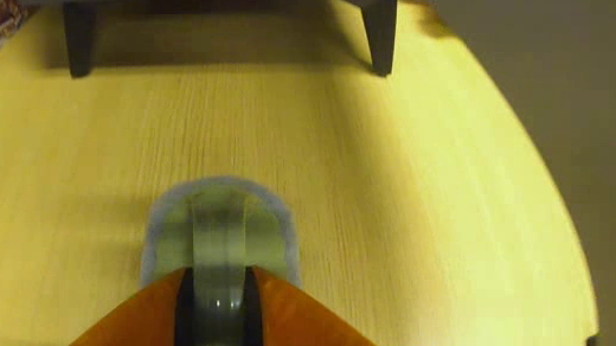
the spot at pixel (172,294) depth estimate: 130 mm
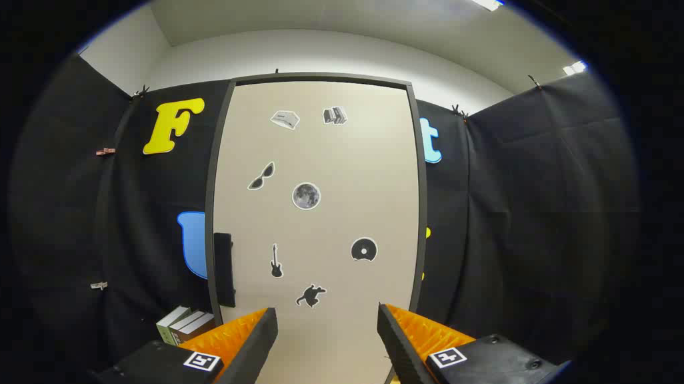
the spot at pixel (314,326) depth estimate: 316 mm
